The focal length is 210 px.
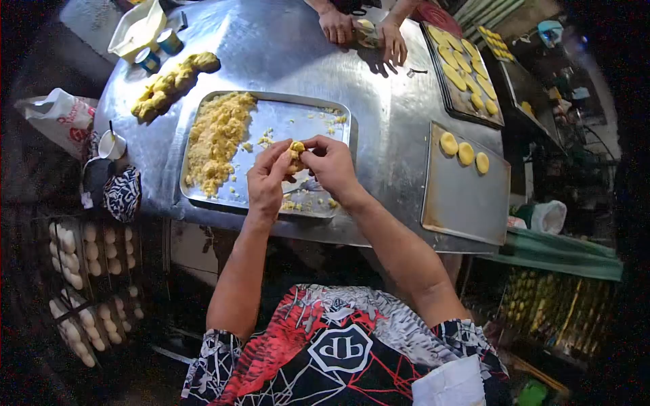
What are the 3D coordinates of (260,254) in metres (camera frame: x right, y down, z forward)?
(-0.092, 0.082, 0.351)

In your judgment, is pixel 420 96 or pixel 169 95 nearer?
pixel 169 95

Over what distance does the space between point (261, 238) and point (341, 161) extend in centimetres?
18.9

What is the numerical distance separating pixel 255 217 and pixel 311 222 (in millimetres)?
182

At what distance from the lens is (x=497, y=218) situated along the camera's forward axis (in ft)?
1.661

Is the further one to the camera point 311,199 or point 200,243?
point 200,243

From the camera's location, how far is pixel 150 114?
1.463ft

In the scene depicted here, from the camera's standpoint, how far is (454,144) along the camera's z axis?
51.1cm

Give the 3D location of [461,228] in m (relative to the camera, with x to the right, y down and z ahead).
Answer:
(0.447, 0.062, 0.509)

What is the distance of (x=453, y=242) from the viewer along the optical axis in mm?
512

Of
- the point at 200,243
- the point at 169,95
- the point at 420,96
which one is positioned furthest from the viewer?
the point at 200,243

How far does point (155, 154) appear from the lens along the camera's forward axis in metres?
0.464

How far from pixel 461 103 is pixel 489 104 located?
195 mm

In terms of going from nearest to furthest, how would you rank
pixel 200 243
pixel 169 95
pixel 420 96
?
pixel 169 95
pixel 420 96
pixel 200 243

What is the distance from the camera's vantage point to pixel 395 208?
0.508 metres

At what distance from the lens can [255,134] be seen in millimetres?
489

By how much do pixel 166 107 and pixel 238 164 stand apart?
0.329 meters

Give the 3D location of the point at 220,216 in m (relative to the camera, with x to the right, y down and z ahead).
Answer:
(-0.223, 0.020, 0.468)

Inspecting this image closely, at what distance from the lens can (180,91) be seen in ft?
1.468

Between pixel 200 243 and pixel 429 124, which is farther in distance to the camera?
pixel 200 243

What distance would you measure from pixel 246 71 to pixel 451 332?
29.15 inches

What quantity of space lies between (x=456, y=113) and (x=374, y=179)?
419mm

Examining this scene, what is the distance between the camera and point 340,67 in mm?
505
